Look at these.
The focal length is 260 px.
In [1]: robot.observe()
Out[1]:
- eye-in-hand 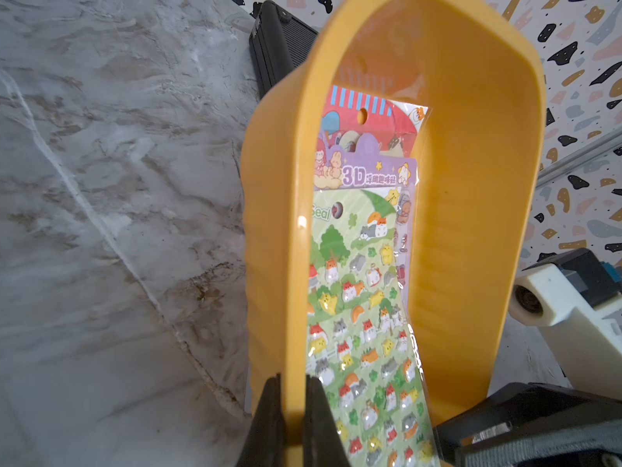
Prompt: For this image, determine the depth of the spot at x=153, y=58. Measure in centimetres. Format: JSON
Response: {"answer_cm": 26.3}

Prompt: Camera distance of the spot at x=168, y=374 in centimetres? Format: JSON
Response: {"answer_cm": 16.0}

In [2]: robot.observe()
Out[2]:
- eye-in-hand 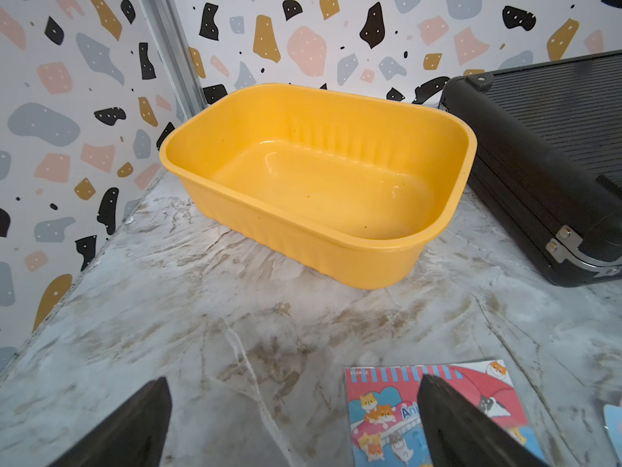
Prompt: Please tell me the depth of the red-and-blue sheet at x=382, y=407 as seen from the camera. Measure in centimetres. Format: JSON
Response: {"answer_cm": 15.1}

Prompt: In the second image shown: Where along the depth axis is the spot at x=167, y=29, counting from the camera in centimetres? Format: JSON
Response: {"answer_cm": 38.0}

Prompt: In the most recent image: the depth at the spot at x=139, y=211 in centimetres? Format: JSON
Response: {"answer_cm": 28.7}

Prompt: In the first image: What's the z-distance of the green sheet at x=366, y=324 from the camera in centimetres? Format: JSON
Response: {"answer_cm": 14.8}

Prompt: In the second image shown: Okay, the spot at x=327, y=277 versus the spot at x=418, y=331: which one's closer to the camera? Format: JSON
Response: {"answer": "spot at x=418, y=331"}

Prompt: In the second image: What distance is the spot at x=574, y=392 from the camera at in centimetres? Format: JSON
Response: {"answer_cm": 15.4}

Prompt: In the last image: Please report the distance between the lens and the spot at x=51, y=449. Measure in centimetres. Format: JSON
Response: {"answer_cm": 14.3}

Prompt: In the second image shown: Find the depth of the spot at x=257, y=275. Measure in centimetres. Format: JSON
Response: {"answer_cm": 21.8}

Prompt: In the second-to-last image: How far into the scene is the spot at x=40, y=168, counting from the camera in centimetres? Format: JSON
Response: {"answer_cm": 16.4}

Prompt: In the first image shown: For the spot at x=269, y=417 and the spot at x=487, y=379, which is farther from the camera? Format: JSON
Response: {"answer": "spot at x=487, y=379"}

